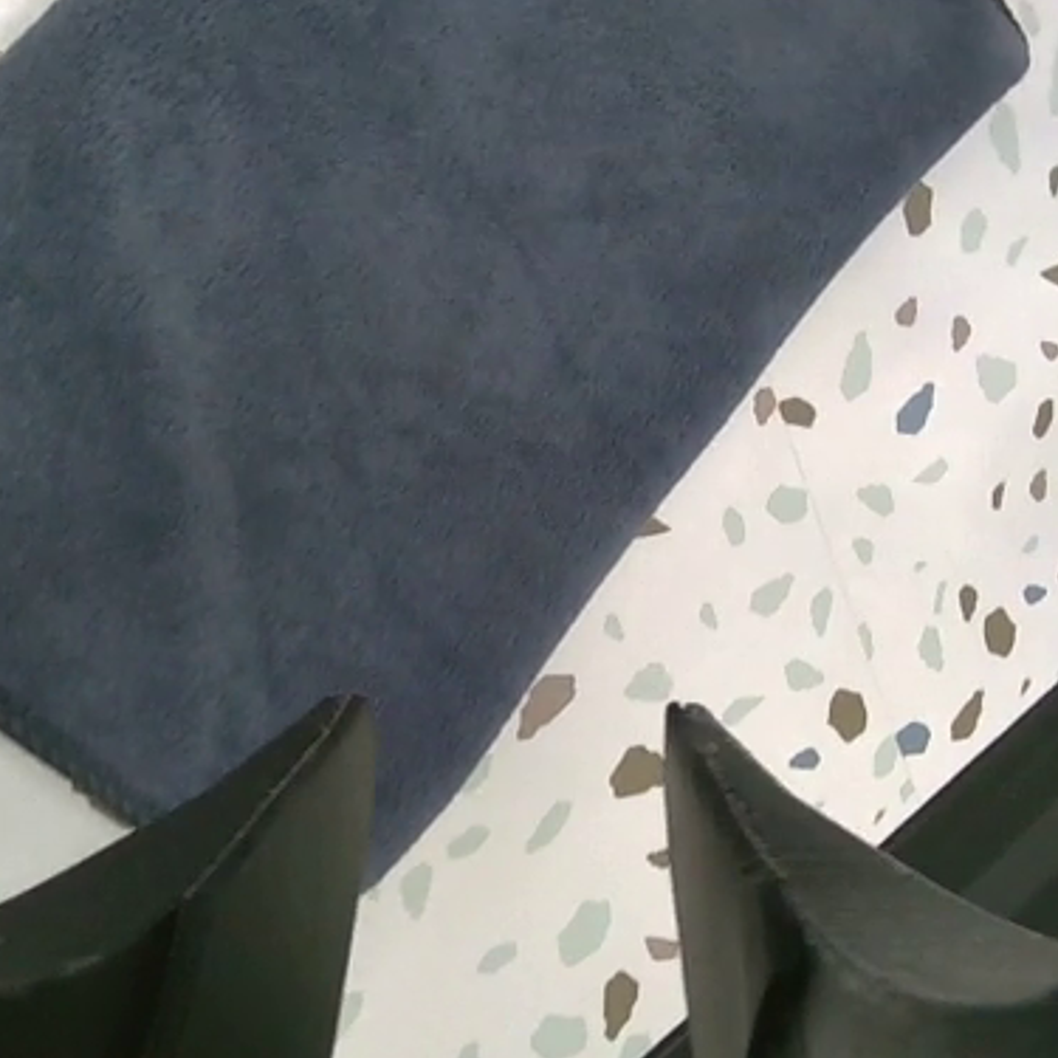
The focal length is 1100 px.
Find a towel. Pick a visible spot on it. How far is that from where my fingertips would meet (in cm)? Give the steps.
Where the fingertips would meet: at (513, 718), depth ≈ 14.8 cm
Towel: at (277, 345), depth ≈ 23.9 cm
Forward = object depth − fingertip depth = 23.9 − 14.8 = 9.1 cm
Right of the fingertips ≈ -5.6 cm
Down from the fingertips ≈ -6.6 cm
Straight-line distance = √(forward² + right² + down²) = √(9.1² + (-5.6)² + (-6.6)²) = 12.6 cm
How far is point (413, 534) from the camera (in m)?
0.261
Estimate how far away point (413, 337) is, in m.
0.254
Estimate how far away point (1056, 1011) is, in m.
0.038
